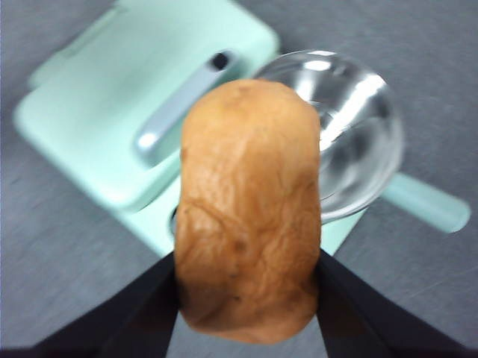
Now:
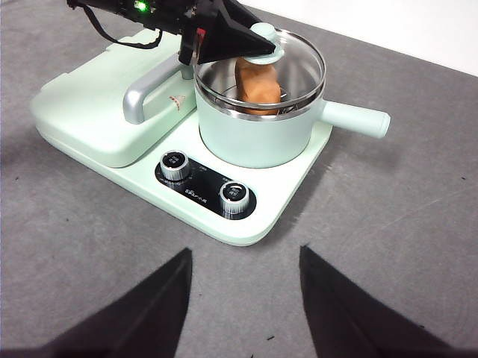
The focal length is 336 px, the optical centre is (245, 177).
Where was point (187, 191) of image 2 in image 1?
hidden
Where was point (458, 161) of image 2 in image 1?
out of view
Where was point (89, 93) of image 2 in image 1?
[88, 103]
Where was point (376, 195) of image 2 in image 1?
[420, 252]
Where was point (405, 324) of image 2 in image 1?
on the gripper
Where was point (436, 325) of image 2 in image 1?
out of view
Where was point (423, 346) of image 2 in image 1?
on the gripper
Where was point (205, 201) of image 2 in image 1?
hidden
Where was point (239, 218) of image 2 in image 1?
hidden
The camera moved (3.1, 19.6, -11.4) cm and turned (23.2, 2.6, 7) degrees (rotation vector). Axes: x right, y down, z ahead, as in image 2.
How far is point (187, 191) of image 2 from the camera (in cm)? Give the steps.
Match in image 1: hidden, so can't triangulate
Estimated depth ~ 39.3 cm
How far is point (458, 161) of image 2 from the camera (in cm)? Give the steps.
Match in image 1: out of view, so can't triangulate
Estimated depth ~ 51.4 cm
